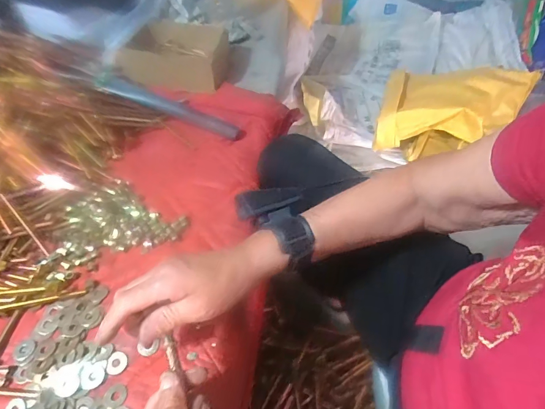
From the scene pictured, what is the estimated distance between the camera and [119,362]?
369 mm

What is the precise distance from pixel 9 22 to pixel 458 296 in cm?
100.4

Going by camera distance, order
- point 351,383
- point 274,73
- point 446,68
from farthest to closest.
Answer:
point 446,68, point 274,73, point 351,383

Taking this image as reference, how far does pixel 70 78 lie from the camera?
1.801ft

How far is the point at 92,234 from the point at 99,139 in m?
0.17

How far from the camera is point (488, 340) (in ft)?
0.85

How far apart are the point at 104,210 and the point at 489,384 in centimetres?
46.8

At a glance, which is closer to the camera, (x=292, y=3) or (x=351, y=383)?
(x=351, y=383)

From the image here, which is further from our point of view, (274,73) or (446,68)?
(446,68)

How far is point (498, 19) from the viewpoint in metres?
1.40

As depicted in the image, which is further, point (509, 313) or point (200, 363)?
point (200, 363)

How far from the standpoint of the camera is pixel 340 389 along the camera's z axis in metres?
0.64

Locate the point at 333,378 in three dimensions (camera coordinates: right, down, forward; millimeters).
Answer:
(110, 316, 647)

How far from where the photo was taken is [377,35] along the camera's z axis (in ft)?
4.69

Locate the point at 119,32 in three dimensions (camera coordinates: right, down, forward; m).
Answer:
(-0.331, -0.372, 0.770)

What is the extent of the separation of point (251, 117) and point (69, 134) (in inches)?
11.33

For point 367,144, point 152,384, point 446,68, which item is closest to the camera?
point 152,384

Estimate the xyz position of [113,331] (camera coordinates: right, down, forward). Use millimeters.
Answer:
(-131, 105, 295)

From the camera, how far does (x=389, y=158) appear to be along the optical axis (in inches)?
47.55

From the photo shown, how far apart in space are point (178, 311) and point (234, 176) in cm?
27.0

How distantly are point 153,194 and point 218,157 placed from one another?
4.58 inches

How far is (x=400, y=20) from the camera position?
4.515 feet

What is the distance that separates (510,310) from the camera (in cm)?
24.4
